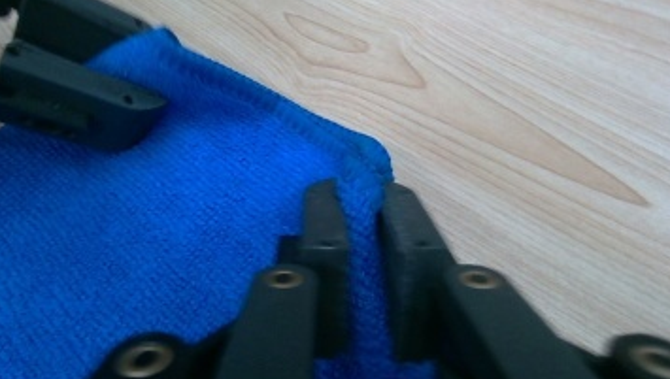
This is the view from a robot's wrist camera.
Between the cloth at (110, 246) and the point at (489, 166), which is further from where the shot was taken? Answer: The point at (489, 166) is the more distant one.
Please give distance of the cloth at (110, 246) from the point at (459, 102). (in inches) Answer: My estimate is 4.3 inches.
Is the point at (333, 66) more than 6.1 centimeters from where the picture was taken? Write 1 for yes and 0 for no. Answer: 1
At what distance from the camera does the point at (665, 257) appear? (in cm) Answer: Around 11.0 centimeters.
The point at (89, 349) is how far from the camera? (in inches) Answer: I'd estimate 3.3 inches.
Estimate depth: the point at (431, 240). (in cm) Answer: Looks like 7.5 centimeters.
